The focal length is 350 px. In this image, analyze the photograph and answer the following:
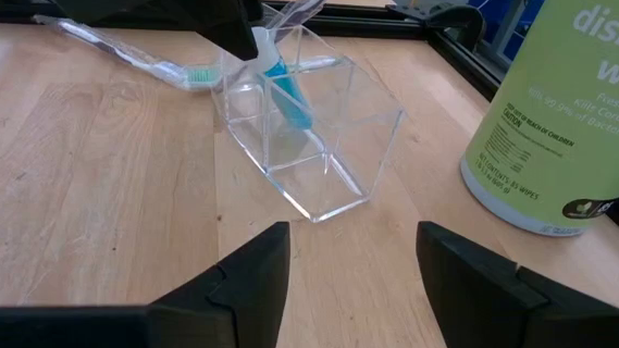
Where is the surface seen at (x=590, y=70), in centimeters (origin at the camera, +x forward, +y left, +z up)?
(17.8, -14.7, 5.5)

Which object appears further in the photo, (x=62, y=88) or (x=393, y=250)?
(x=62, y=88)

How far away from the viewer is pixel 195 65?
0.366m

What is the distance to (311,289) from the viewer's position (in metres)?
0.197

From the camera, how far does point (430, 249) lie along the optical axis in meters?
0.094

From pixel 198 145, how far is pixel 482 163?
216 mm

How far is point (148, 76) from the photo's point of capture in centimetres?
34.4

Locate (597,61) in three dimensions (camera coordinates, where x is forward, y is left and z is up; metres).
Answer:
(0.174, -0.148, 0.058)

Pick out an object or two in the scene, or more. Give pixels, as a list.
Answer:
- cup (301,129)

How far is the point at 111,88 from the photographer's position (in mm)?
322

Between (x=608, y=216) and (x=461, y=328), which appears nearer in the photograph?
(x=461, y=328)

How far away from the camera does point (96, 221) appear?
21.5 cm

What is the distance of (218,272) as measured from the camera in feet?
0.232

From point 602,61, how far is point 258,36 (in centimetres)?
20.1

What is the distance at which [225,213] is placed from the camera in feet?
0.757

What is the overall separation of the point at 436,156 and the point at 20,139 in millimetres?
326

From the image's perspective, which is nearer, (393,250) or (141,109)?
(393,250)

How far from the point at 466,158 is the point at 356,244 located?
0.124 meters
